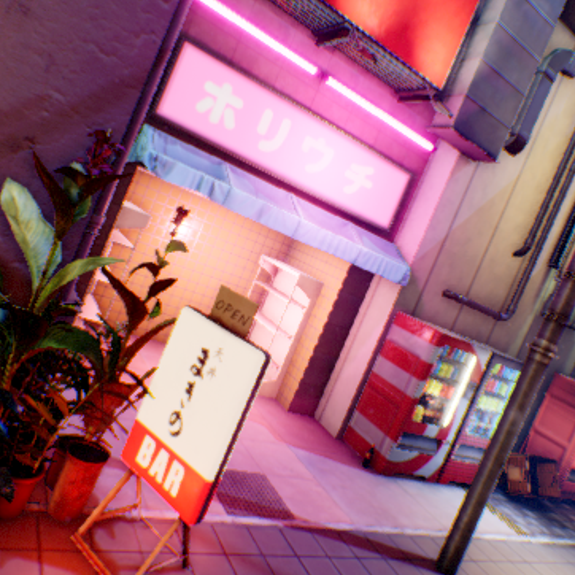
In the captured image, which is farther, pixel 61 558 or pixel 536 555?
pixel 536 555

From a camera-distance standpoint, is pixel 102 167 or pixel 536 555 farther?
pixel 536 555

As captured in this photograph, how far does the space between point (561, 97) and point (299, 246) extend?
486 centimetres

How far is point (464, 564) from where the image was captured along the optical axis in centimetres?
549

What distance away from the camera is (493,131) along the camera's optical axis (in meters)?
6.79

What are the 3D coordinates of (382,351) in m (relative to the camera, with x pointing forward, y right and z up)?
(7.46, 1.38, -0.92)

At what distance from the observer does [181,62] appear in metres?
5.55

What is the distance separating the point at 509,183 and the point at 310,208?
3.41 m

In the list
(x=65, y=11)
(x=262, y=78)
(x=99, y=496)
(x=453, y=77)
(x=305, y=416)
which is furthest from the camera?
(x=305, y=416)

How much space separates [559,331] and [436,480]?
3542 millimetres

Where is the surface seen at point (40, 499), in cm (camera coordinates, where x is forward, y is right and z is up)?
(375, -177, -151)

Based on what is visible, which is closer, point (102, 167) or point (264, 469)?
point (102, 167)

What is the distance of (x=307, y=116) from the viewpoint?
21.1ft

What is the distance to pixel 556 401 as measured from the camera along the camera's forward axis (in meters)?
9.54

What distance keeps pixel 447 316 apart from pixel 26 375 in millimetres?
6295

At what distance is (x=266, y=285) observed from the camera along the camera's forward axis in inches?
349

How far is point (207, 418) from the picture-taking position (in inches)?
132

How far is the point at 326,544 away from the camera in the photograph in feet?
15.6

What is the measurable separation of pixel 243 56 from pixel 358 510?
5.36 meters

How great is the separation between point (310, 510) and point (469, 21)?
6176mm

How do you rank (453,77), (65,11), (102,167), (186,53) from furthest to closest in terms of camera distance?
(453,77)
(186,53)
(65,11)
(102,167)

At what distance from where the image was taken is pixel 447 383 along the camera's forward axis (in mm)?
7348

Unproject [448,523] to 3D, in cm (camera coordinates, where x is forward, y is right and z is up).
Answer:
(635, 196, -285)
